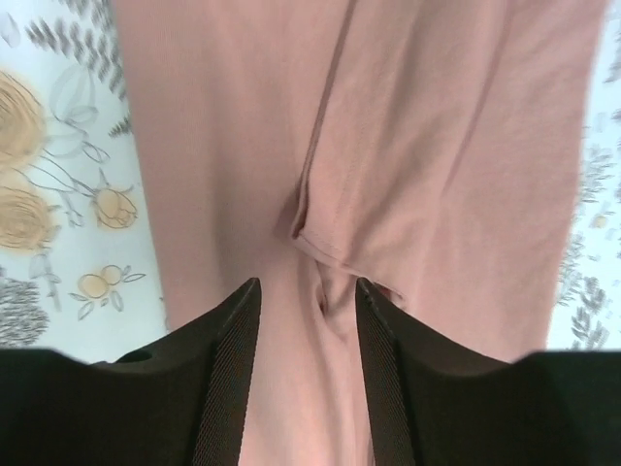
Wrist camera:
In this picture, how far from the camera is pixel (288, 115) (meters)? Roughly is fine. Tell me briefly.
In camera coordinates, pixel (288, 115) has a depth of 0.18 m.
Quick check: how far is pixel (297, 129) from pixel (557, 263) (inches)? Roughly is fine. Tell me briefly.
The vector from pixel (297, 129) to pixel (557, 263) has a length of 8 in.
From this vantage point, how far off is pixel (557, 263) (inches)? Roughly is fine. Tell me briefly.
The depth of pixel (557, 263) is 10 in.
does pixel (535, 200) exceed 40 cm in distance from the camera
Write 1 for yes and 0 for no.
0
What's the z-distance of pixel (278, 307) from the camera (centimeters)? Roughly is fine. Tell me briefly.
The z-distance from the camera to pixel (278, 307) is 21 cm.
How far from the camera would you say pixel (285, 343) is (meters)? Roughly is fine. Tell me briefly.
The range from the camera to pixel (285, 343) is 0.21 m.
